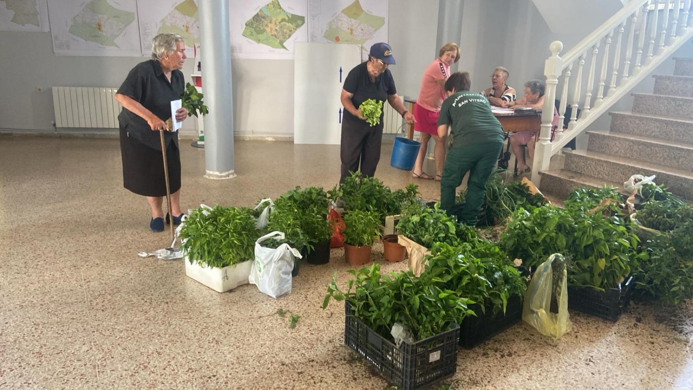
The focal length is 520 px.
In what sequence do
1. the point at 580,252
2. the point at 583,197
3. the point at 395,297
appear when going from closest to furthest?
the point at 395,297
the point at 580,252
the point at 583,197

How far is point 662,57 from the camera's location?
573cm

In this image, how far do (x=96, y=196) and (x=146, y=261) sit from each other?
1880mm

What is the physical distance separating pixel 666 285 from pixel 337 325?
6.43ft

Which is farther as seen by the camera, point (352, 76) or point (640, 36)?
point (640, 36)

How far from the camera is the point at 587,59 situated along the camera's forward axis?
8.92 metres

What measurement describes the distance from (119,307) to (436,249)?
191 cm

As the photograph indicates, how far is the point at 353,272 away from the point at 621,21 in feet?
14.7

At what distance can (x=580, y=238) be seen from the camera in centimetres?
307

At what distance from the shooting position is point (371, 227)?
149 inches

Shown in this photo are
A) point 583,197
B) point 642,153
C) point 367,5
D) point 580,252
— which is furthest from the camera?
point 367,5

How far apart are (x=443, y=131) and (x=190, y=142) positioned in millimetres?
4977

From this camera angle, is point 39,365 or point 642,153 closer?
point 39,365

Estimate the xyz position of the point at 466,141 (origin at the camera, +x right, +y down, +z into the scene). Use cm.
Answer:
(96, -43, 417)

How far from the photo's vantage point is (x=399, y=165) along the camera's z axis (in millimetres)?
5250

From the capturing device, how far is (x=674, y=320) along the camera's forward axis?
10.6 ft

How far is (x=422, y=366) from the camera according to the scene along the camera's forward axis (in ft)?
7.92

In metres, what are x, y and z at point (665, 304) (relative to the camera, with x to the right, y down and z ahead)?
(2.03, 0.70, 3.33)

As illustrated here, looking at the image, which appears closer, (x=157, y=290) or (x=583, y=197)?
(x=157, y=290)

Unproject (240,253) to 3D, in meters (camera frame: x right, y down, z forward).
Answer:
(-0.67, 0.37, 3.31)

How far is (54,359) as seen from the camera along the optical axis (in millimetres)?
2611

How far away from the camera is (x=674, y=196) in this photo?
4.42 metres

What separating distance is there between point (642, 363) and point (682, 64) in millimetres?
4534
